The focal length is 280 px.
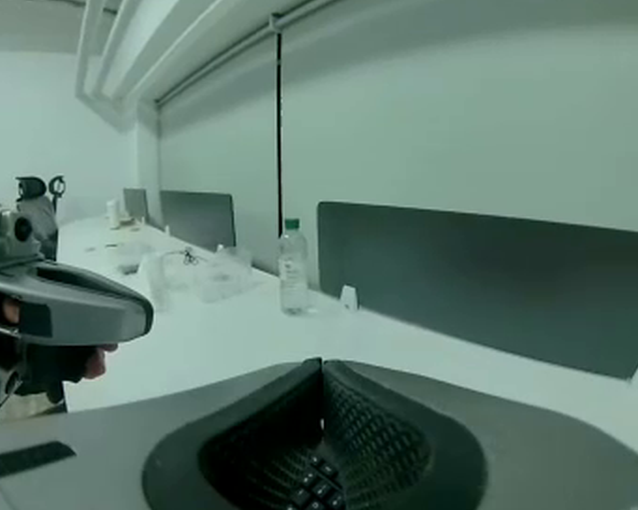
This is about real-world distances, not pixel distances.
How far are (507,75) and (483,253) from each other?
52.7 centimetres

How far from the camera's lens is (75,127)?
2306mm

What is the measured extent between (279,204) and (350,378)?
125.6cm

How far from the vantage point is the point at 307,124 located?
109.3 centimetres

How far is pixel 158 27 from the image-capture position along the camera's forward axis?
1.269m

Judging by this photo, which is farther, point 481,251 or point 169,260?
point 169,260

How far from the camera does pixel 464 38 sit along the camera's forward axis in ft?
2.036

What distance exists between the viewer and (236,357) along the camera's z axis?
50.5 cm

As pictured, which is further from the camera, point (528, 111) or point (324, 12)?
point (324, 12)

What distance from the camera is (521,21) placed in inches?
19.96

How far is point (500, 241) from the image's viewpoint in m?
0.439

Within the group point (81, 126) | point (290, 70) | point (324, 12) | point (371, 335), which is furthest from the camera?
point (81, 126)

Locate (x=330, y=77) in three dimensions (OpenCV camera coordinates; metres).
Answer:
(0.044, -0.683, 0.966)

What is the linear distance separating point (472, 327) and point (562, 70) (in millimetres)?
671

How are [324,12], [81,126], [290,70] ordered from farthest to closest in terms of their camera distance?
[81,126] > [290,70] > [324,12]

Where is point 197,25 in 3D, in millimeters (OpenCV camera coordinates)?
(-675, -1241, 1185)

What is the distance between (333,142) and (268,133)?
1.374 ft

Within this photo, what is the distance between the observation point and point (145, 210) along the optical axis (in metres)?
1.824

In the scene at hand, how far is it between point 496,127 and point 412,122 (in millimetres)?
257

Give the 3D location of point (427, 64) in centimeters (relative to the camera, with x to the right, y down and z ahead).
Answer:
(33.4, -57.4, 71.7)

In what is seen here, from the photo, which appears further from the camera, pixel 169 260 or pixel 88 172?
pixel 88 172

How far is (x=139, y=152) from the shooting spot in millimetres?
2320

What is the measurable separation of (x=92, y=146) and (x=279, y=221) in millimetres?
2709
